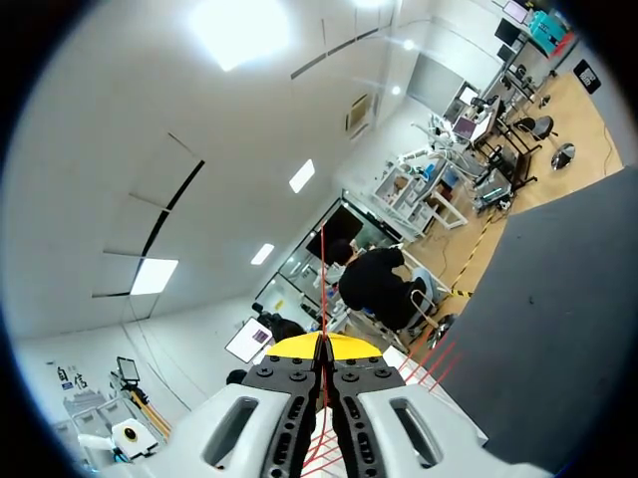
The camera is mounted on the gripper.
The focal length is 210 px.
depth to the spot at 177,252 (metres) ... 2.2
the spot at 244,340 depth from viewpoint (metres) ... 2.2
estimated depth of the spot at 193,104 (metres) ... 1.1
